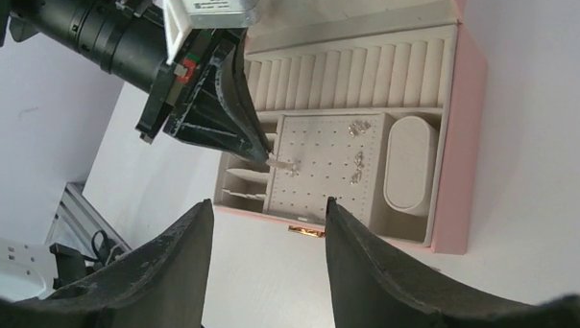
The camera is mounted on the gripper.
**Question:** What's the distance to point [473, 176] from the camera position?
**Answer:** around 35.4 centimeters

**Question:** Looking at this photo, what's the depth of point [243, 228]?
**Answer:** around 50.7 centimeters

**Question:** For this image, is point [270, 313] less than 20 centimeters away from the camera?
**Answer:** nope

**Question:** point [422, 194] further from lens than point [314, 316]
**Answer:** nope

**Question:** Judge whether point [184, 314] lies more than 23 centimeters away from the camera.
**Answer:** nope

